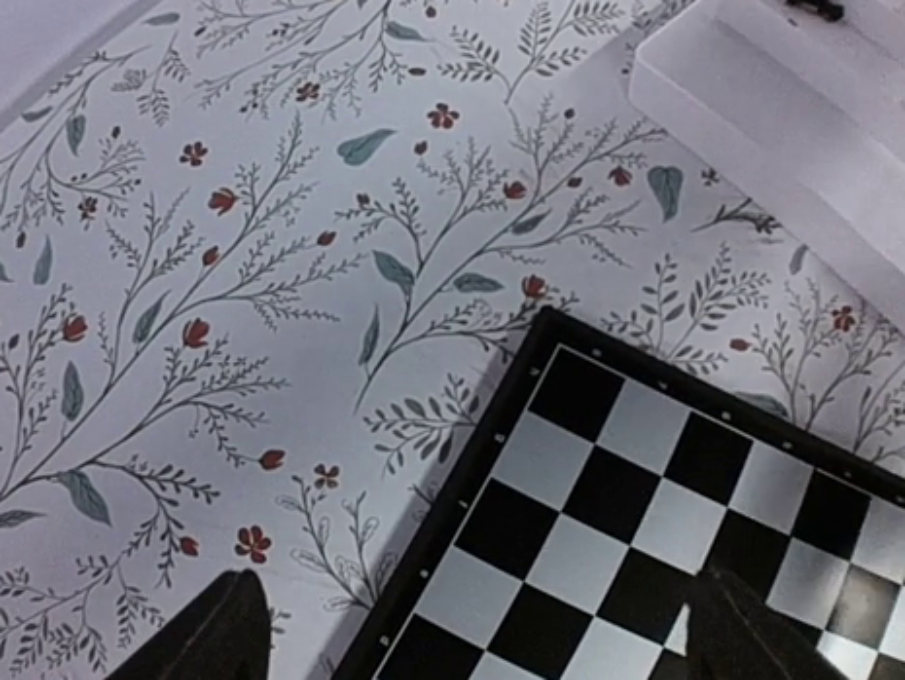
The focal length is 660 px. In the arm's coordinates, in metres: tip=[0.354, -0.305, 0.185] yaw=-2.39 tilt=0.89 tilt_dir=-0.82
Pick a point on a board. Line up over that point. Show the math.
Board: pixel (526, 624)
Going straight down, the gripper lands at: (480, 584)
Gap right in the picture: about 0.018 m
Gap up in the picture: about -0.016 m
Picture right, in the arm's axes = (cos(yaw), sin(yaw)) = (cos(-2.39), sin(-2.39)) = (-0.731, -0.683)
Picture up, in the arm's axes = (-sin(yaw), cos(yaw)) = (0.683, -0.731)
Move = gap right * picture right + gap up * picture up = 0.018 * (-0.731, -0.683) + (-0.016) * (0.683, -0.731) = (-0.024, -0.001) m
Goal = tip + move = (0.354, -0.305) + (-0.024, -0.001) = (0.330, -0.306) m
Distance to move = sqrt((-0.024)^2 + (-0.001)^2) = 0.024 m
Already lined up (within 0.02 m)? 0.024 >= 0.02, so no
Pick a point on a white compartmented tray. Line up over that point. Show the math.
White compartmented tray: pixel (795, 102)
Going straight down, the gripper lands at: (480, 584)
Gap right in the picture: about 0.188 m
Gap up in the picture: about 0.249 m
Picture right, in the arm's axes = (cos(yaw), sin(yaw)) = (cos(-2.39), sin(-2.39)) = (-0.731, -0.683)
Picture up, in the arm's axes = (-sin(yaw), cos(yaw)) = (0.683, -0.731)
Move = gap right * picture right + gap up * picture up = 0.188 * (-0.731, -0.683) + 0.249 * (0.683, -0.731) = (0.033, -0.310) m
Goal = tip + move = (0.354, -0.305) + (0.033, -0.310) = (0.387, -0.615) m
Distance to move = sqrt(0.033^2 + (-0.310)^2) = 0.312 m
Already lined up (within 0.02 m)? 0.312 >= 0.02, so no
